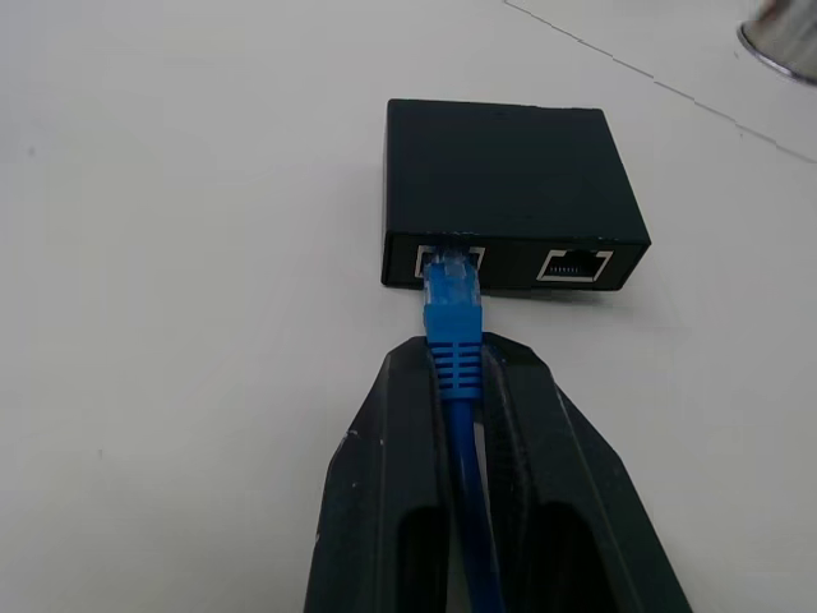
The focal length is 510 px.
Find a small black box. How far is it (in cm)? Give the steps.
Position in the image: (524, 185)
Edge pixels: (386, 192), (636, 204)
Span in the image = sqrt((636 - 386)**2 + (204 - 192)**2) = 250 px
True span ~ 5.5 cm
Depth = focal length * true span / span in the image = 510 * 5.5 / 250 = 11.2 cm
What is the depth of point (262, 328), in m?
0.110
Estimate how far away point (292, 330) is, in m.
0.111
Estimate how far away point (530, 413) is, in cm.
6.8
